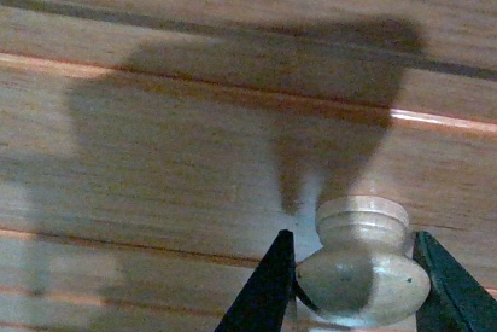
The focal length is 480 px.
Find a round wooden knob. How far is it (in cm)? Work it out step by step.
Pixel: (360, 280)
Endpoints: (337, 200), (377, 325)
Size in pixels = sqrt((377 - 337)**2 + (325 - 200)**2) = 131 px
True size ~ 2.4 cm
Depth = focal length * true size / size in pixels = 480 * 2.4 / 131 = 8.8 cm
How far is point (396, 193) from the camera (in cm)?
9.2
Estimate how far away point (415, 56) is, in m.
0.064
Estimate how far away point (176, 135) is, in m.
0.079
